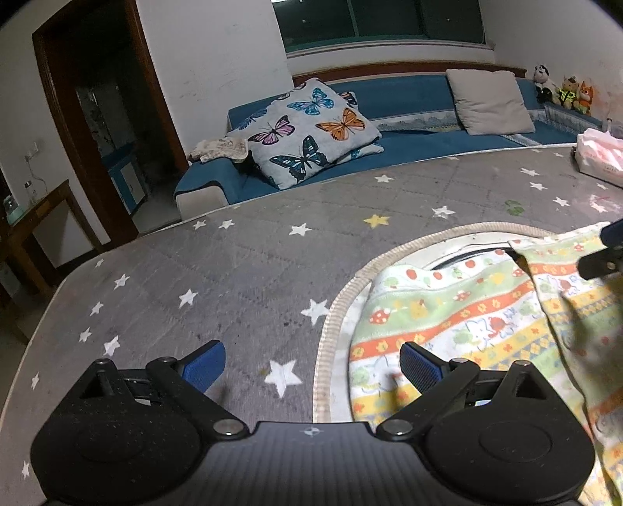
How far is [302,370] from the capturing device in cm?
18.5

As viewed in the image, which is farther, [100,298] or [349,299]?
[100,298]

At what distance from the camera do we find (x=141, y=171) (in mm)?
2782

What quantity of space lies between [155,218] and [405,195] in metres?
2.521

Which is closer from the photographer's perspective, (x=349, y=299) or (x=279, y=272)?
(x=349, y=299)

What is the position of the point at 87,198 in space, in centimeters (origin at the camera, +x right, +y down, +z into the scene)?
(-168.9, -56.6, 162.3)

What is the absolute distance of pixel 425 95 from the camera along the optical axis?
1456 mm

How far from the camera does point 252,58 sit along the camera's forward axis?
133.8 centimetres

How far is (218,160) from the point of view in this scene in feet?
3.633

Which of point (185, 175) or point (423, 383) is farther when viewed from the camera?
point (185, 175)

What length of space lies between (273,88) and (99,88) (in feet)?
9.311

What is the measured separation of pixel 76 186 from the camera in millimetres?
1541

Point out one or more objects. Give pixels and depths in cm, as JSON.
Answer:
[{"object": "grey star-printed worktop", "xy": [234, 273], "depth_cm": 28.2}, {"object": "garment", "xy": [448, 311], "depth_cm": 19.3}]

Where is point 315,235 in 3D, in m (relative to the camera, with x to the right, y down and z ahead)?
(0.003, -0.040, 0.302)

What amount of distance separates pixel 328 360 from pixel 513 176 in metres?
0.368

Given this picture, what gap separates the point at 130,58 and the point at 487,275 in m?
3.977

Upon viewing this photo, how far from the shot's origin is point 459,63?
1.696m

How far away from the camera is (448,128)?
5.049ft
